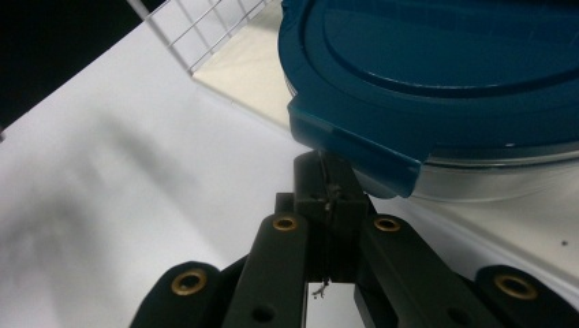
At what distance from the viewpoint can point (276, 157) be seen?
0.664 ft

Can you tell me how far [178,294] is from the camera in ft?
0.175

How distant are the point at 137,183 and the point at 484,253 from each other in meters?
0.233

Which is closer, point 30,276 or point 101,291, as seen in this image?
point 101,291

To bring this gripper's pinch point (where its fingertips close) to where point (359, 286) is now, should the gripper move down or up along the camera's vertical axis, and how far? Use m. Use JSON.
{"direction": "down", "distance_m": 0.024}

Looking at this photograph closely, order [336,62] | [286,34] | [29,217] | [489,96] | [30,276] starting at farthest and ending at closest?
[29,217]
[30,276]
[286,34]
[336,62]
[489,96]

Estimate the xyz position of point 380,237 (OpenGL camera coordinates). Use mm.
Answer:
(21, -17, -67)

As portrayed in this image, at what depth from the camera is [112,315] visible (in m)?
0.178

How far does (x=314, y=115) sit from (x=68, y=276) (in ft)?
0.712

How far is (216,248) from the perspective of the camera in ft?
0.589

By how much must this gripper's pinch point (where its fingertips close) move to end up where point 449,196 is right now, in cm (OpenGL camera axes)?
(6.3, -0.8, -1.9)

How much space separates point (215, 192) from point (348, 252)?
0.142 metres

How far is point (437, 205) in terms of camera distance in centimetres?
14.1

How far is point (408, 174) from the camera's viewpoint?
0.258 ft

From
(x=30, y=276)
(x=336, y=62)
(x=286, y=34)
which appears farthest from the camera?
(x=30, y=276)

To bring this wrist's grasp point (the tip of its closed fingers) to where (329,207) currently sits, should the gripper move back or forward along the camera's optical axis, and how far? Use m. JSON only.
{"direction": "back", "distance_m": 0.036}

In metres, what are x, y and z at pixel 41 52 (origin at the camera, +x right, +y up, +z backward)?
(-0.327, 0.147, -0.390)

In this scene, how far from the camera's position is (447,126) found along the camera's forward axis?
0.080 metres

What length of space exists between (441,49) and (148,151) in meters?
0.232

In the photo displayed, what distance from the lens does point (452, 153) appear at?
0.077m

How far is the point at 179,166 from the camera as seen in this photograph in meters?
0.229

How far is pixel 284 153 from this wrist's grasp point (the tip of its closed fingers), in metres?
0.092

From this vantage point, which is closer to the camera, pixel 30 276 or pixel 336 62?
pixel 336 62

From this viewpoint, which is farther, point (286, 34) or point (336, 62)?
point (286, 34)

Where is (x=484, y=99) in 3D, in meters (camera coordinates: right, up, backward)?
(0.055, 0.018, -0.083)

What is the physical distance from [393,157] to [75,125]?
0.351 meters

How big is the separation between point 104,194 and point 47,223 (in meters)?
0.055
